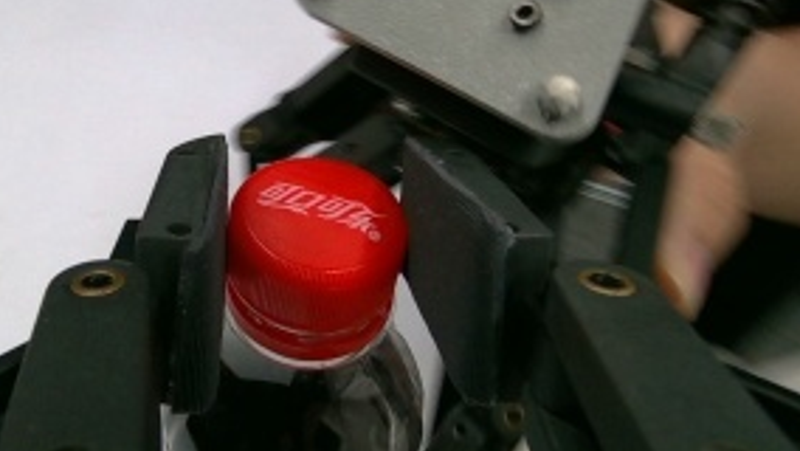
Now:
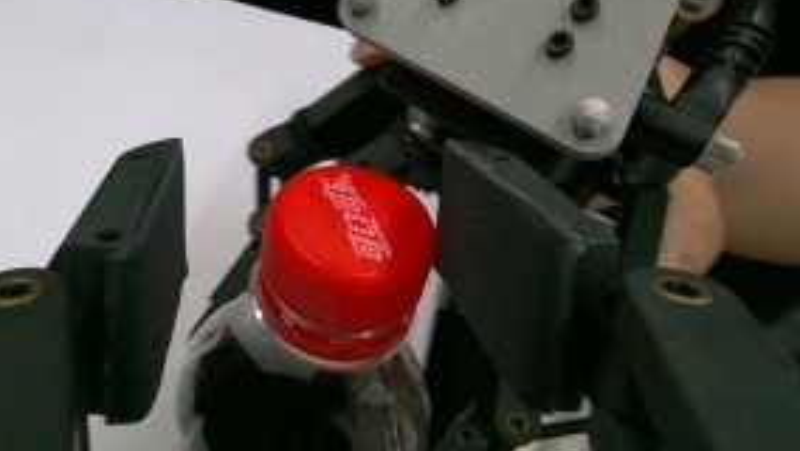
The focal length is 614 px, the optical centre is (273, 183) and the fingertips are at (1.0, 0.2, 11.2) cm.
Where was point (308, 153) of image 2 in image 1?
[296, 138]
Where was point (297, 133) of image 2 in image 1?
[283, 118]
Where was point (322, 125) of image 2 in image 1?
[307, 109]
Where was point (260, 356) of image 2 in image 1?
[235, 363]
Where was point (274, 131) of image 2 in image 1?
[260, 116]
